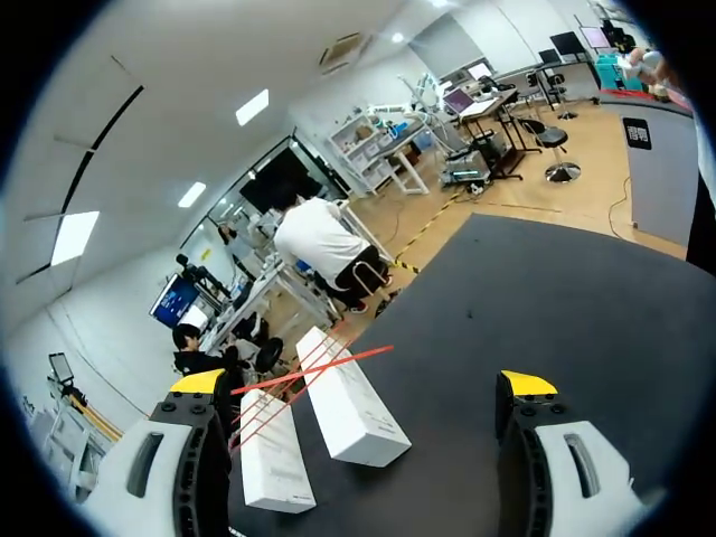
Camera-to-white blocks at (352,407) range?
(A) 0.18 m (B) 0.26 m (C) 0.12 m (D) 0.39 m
(B) 0.26 m
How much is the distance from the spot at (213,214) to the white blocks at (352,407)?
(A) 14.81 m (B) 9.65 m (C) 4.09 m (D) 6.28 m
(D) 6.28 m
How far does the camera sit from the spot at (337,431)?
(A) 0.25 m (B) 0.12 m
(A) 0.25 m
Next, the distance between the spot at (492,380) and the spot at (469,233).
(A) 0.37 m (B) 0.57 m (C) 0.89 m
(A) 0.37 m
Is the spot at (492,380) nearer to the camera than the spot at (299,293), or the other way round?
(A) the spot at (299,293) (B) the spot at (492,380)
(B) the spot at (492,380)
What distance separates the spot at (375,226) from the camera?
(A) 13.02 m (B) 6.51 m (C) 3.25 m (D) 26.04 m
(C) 3.25 m
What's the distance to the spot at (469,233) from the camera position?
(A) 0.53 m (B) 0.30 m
(A) 0.53 m
